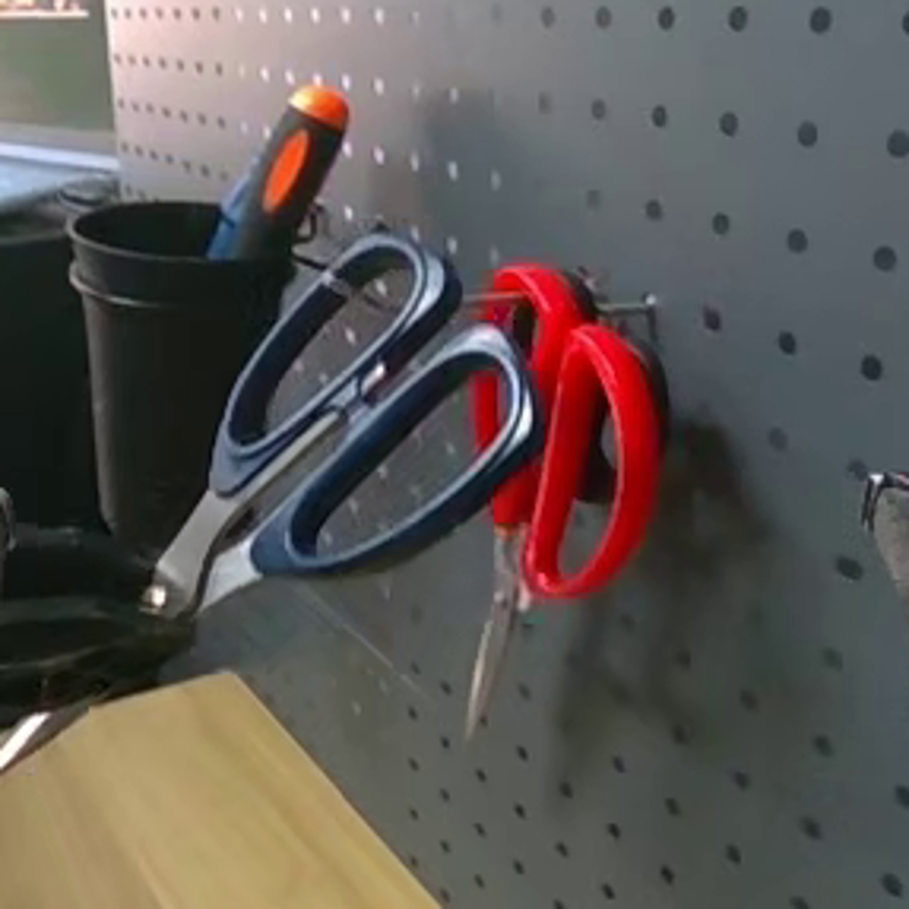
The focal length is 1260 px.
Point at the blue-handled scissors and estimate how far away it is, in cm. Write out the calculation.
Location: (381, 397)
Edge pixels: (176, 617), (462, 330)
Size in pixels = √((462 − 176)² + (617 − 330)²) = 405 px
Actual size ≈ 9.2 cm
Distance from the camera = focal length × actual size / size in pixels = 1260 × 9.2 / 405 = 28.6 cm
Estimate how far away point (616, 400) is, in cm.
28.7
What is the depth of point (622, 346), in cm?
29.0
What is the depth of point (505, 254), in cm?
36.7
